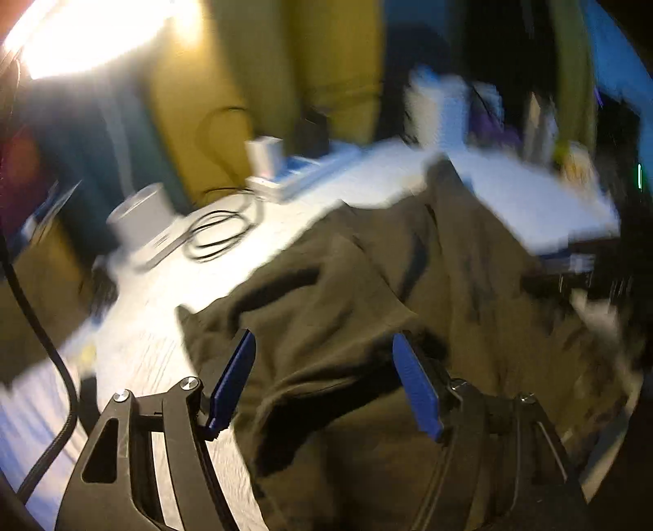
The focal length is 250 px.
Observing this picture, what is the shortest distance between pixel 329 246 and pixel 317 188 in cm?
16.1

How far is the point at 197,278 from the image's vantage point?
252mm

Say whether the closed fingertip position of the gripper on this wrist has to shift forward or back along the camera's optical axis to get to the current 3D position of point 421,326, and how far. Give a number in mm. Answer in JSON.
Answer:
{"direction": "forward", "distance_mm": 25}

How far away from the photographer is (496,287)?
0.176 meters

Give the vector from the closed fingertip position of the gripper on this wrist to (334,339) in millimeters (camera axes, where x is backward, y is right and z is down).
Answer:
(-38, 7, 12)

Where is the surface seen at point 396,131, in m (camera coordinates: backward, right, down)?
(-0.453, 0.148, -0.291)

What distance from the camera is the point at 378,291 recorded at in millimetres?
181

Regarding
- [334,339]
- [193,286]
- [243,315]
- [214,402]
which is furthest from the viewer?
[193,286]

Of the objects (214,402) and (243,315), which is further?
(243,315)

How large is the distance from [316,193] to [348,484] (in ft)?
1.099

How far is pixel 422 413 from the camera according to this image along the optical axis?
0.235 ft

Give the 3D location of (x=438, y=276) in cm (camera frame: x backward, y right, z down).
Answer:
(-19.7, 9.6, 0.5)

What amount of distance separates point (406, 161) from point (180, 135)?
0.364 m

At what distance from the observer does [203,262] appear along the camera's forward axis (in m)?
0.269

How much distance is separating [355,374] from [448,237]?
0.155 m

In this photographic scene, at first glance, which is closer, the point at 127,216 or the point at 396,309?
the point at 396,309

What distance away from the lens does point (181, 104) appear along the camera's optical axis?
0.238 metres

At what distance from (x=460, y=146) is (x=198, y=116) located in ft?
1.578

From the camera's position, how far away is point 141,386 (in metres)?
0.164

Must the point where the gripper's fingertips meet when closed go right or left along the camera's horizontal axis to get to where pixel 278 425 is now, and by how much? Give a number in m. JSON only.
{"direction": "left", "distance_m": 0.028}

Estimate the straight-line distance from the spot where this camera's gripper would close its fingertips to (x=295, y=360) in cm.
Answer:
4.4

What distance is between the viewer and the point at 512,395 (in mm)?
111

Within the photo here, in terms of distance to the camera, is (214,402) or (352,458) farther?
(352,458)

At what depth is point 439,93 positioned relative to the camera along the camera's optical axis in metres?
0.329

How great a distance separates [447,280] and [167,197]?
38.7cm

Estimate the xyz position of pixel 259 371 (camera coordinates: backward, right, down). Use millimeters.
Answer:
(-163, -46, 71)

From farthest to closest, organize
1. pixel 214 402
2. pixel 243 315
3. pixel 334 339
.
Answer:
pixel 243 315, pixel 334 339, pixel 214 402
